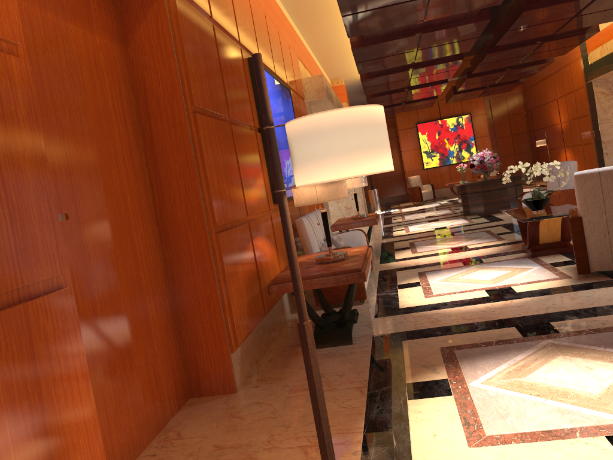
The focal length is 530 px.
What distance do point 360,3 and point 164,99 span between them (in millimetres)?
3721

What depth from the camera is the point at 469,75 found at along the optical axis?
13.7m

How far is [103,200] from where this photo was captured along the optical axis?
9.43 ft

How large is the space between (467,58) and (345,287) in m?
12.5

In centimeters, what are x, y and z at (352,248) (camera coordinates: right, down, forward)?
(43, 37, 491)

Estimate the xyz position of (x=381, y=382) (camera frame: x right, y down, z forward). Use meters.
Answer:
(0.45, 1.05, 3.21)

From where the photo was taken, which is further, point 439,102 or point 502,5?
point 439,102

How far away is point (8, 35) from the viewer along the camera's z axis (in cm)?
176

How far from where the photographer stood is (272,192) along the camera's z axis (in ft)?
17.1

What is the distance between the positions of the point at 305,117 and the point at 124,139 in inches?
81.3

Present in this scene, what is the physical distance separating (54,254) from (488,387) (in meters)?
2.28

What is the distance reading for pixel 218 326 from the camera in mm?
3443

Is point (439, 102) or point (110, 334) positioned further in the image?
point (439, 102)

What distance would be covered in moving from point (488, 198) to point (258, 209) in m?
7.89

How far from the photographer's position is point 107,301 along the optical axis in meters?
2.74

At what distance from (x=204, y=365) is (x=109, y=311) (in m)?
0.95

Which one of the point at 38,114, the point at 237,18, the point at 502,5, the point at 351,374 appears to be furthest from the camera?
the point at 502,5

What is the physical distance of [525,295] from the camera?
4552 millimetres

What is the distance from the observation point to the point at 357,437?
2576 millimetres

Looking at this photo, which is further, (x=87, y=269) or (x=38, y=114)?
(x=87, y=269)

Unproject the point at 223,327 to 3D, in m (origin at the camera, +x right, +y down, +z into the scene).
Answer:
(-0.54, 0.77, 3.44)

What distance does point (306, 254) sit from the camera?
213 inches

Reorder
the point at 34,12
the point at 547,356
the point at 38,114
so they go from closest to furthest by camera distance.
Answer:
the point at 38,114 → the point at 34,12 → the point at 547,356
